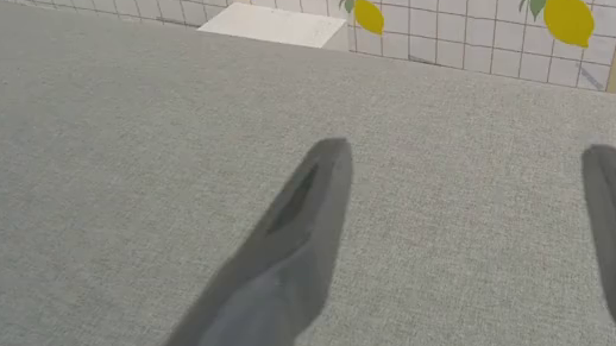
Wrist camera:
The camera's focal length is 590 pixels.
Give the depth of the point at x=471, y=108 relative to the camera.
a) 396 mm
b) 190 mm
a

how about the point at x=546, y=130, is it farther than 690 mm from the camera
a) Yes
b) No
b

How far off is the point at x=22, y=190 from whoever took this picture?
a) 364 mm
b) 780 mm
a

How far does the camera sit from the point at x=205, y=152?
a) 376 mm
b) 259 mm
a

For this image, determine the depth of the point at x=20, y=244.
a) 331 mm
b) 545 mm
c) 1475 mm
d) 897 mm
a

